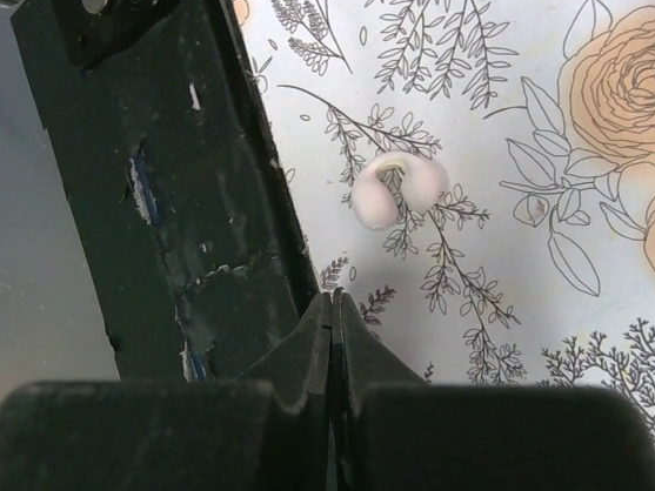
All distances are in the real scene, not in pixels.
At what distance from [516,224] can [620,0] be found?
63mm

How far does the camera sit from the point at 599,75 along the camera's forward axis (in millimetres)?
119

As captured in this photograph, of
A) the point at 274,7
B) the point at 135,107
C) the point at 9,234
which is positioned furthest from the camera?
the point at 9,234

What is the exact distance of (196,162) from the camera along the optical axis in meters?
0.199

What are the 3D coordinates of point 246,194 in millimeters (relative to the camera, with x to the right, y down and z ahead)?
(-33, -21, 189)

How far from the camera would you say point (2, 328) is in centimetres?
29.7

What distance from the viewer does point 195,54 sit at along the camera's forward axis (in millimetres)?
194

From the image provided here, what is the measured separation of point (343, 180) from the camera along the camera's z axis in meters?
0.160

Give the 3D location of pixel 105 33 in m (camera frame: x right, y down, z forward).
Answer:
(-0.099, -0.095, 0.206)

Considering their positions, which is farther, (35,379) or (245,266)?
(35,379)

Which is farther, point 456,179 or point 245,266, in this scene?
point 245,266

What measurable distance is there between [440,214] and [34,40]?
23.2cm

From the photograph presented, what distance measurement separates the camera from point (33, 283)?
27.2 centimetres

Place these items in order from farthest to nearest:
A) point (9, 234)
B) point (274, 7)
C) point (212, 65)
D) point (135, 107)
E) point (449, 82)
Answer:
point (9, 234)
point (135, 107)
point (212, 65)
point (274, 7)
point (449, 82)

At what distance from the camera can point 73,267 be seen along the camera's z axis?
249 mm

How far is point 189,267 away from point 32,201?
0.407ft

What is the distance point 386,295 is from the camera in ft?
0.518

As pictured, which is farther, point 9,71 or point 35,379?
point 35,379

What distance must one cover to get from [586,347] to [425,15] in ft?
0.357

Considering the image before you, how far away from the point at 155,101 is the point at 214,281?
84mm

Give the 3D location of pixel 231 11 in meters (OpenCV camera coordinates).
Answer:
(-0.038, -0.092, 0.180)

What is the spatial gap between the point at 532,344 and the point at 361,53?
10.7cm

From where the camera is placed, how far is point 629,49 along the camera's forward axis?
4.52 inches
